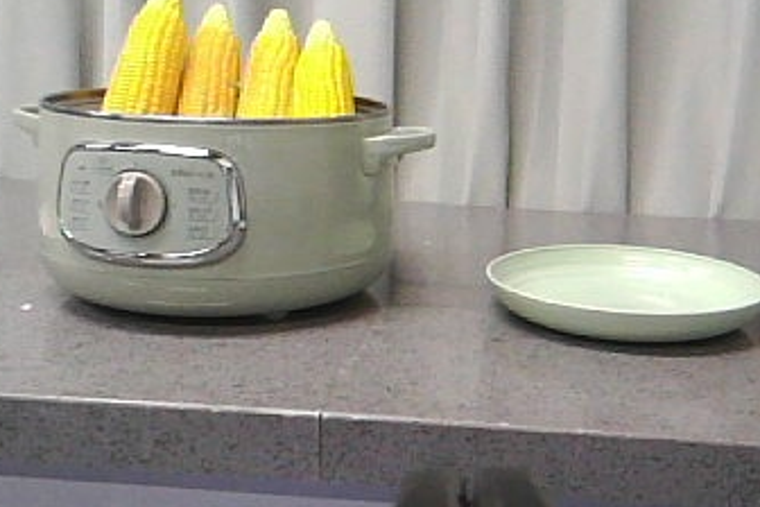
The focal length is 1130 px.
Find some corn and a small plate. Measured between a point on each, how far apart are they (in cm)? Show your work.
Corn: at (143, 87), depth: about 80.7 cm
Small plate: at (616, 284), depth: about 84.1 cm
Offset across the image: about 37.0 cm
Depth offset = 84.1 - 80.7 = 3.4 cm
Total distance = sqrt(offset across the image^2 + depth offset^2) = sqrt(37.0^2 + 3.4^2) = 37.2 cm
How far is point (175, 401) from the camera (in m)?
0.601
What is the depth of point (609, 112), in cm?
116.5
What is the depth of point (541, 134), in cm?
119.7
